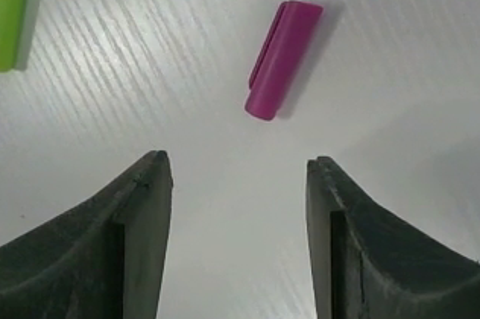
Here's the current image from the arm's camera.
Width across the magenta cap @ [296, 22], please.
around 13 millimetres
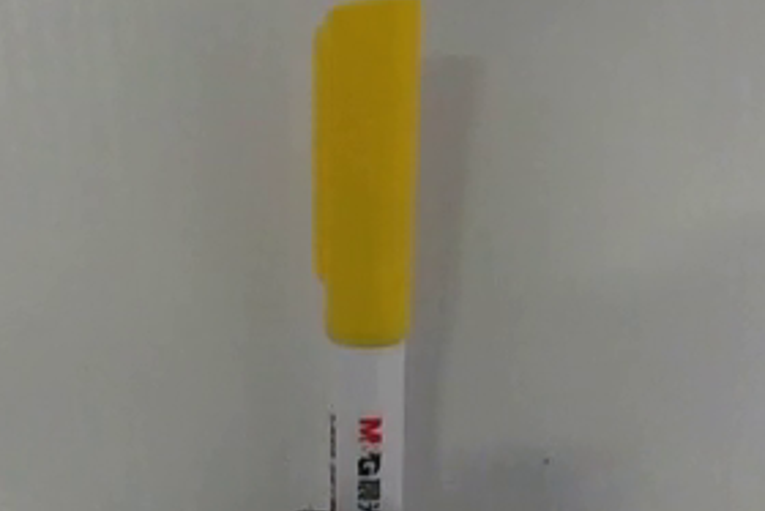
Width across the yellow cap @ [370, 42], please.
around 12 millimetres
